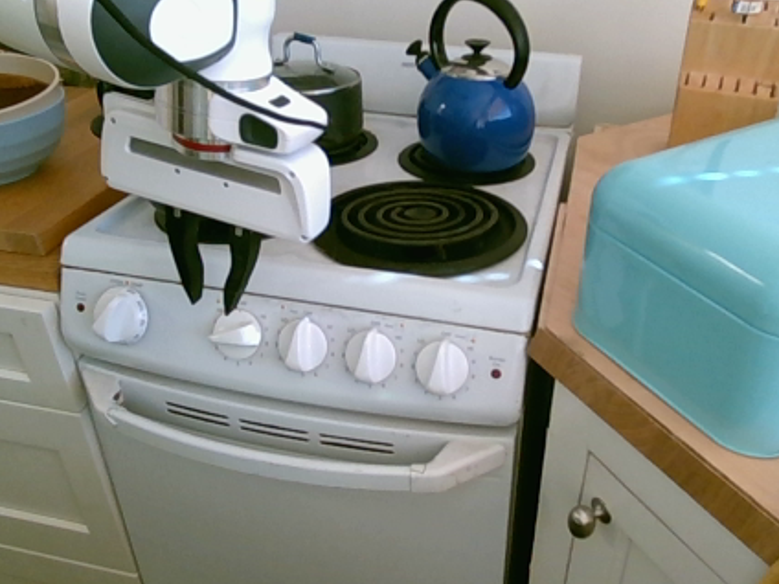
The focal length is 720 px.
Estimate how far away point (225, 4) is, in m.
0.47
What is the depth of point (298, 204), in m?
0.56
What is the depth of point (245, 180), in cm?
57.1
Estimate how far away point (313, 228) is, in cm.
57.0
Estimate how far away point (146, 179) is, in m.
0.60
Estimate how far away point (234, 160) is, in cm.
56.9
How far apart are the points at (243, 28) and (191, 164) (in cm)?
12.8
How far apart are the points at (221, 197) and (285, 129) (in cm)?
9.7
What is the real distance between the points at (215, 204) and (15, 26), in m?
0.19
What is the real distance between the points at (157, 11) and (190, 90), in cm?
10.4
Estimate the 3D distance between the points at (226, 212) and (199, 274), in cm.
9.5
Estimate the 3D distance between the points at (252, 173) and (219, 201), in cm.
4.1
